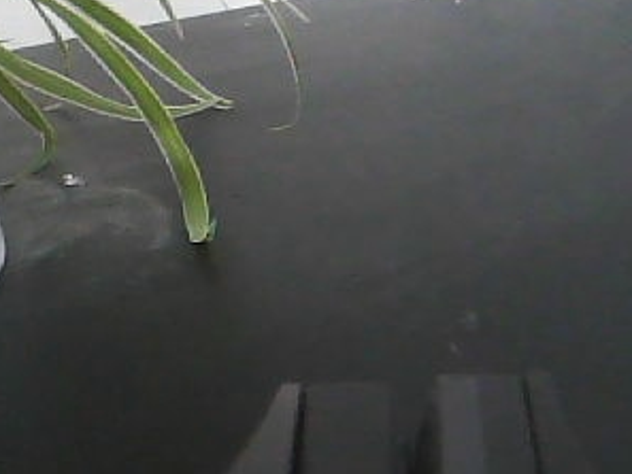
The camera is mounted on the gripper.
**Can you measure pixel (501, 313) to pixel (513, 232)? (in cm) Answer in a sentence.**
The distance from pixel (501, 313) to pixel (513, 232) is 6.3 cm.

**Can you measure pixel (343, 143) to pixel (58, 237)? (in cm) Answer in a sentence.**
The distance from pixel (343, 143) to pixel (58, 237) is 15.9 cm.

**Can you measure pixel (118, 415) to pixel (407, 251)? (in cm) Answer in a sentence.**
The distance from pixel (118, 415) to pixel (407, 251) is 14.3 cm.

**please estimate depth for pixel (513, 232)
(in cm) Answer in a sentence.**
Pixel (513, 232) sits 46.1 cm from the camera.

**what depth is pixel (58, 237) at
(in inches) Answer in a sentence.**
Pixel (58, 237) has a depth from the camera of 21.7 in.

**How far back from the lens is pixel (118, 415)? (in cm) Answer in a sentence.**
Relative to the camera, pixel (118, 415) sits at a depth of 40.6 cm.

